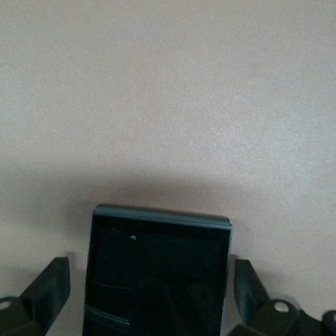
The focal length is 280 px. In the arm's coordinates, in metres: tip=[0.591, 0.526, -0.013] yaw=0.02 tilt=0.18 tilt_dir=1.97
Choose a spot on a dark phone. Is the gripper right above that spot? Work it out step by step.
Dark phone: pixel (156, 274)
Where the gripper would land: (154, 264)
Offset right in the image ≈ 0.005 m
Offset up in the image ≈ 0.003 m
Image right, in the arm's axes = (cos(yaw), sin(yaw)) = (cos(0.02), sin(0.02)) = (1.000, 0.020)
Image up, in the arm's axes = (-sin(yaw), cos(yaw)) = (-0.020, 1.000)
Move = offset right * image right + offset up * image up = 0.005 * (1.000, 0.020) + 0.003 * (-0.020, 1.000) = (0.005, 0.003) m
New position = tip + move = (0.591, 0.526) + (0.005, 0.003) = (0.596, 0.529) m
Distance to move = sqrt(0.005^2 + 0.003^2) = 0.006 m
Lined up (within 0.02 m)? 0.006 < 0.02, so yes
